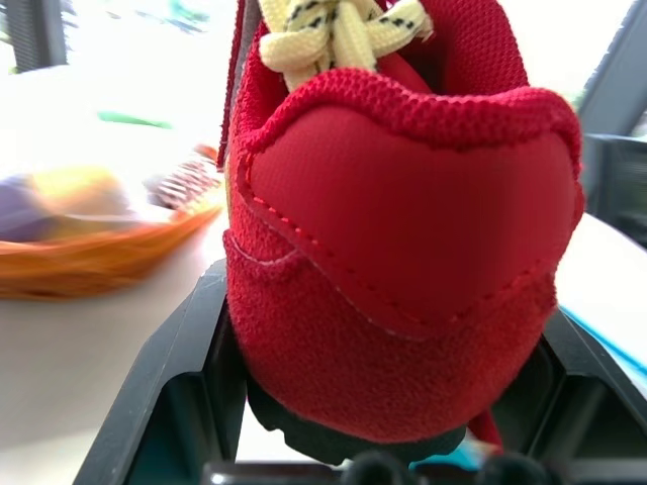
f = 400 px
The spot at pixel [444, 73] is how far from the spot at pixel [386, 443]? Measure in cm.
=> It comes to 6 cm.
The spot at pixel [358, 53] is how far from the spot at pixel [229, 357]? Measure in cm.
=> It comes to 5 cm.
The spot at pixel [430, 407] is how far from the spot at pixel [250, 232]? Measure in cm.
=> It comes to 4 cm.
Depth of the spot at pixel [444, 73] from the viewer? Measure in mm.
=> That's 71 mm.
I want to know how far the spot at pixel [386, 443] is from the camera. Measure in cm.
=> Roughly 7 cm.
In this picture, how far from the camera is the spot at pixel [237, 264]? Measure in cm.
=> Maybe 6 cm.
